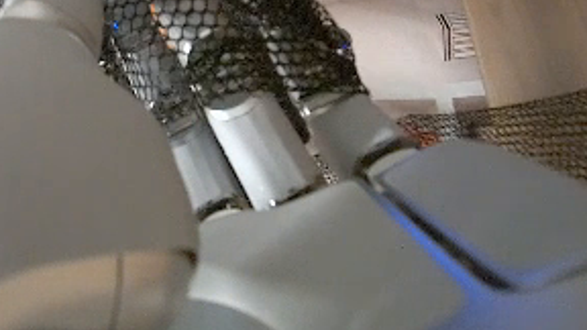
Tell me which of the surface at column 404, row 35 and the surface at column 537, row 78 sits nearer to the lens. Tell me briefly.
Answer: Going with the surface at column 537, row 78.
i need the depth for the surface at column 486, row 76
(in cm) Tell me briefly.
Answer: That's 63.6cm.
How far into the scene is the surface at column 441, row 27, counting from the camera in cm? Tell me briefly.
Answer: The camera is 69.6cm from the surface at column 441, row 27.
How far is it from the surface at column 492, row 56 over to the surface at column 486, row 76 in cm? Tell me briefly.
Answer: Somewhere around 3.2cm.
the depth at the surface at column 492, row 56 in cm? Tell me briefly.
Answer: 60.9cm, roughly.
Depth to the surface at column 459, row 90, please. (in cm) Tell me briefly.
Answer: Its depth is about 68.0cm.
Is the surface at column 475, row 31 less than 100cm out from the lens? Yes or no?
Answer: Yes
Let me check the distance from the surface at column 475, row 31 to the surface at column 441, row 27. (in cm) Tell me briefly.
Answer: About 5.1cm, straight-line.
